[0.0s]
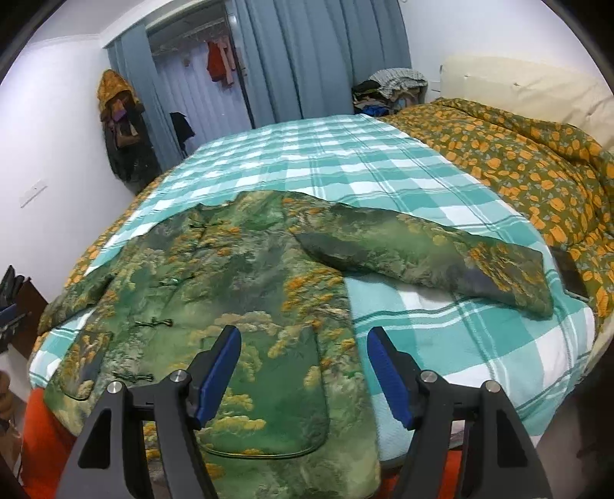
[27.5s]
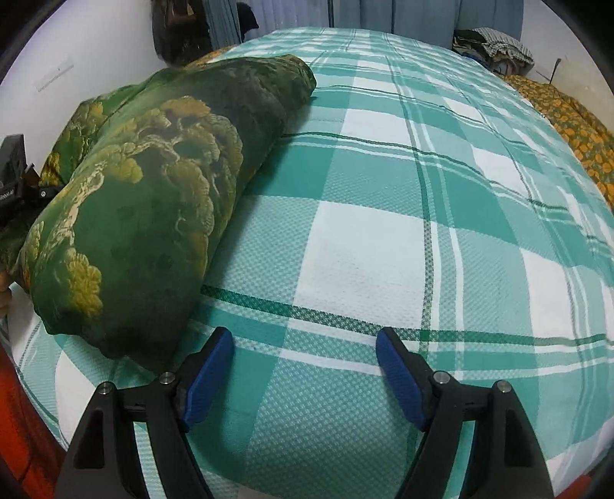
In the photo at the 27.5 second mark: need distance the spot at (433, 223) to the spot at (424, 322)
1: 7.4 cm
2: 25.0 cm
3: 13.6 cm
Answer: 1
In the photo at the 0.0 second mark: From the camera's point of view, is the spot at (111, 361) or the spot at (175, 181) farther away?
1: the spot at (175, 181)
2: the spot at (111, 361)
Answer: 1
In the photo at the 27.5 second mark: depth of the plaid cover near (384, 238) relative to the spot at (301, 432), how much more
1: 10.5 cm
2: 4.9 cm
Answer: 2
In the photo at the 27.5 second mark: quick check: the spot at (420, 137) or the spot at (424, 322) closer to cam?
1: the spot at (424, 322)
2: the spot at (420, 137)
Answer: 1
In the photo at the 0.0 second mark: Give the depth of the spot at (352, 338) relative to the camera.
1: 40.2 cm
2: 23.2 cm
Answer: 2
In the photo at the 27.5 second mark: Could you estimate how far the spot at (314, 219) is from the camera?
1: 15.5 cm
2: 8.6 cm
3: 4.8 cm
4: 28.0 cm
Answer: 1
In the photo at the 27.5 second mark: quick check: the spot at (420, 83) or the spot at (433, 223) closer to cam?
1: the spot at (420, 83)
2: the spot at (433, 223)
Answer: 2
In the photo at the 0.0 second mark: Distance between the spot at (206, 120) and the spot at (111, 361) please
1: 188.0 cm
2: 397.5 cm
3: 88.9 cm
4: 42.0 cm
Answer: 2
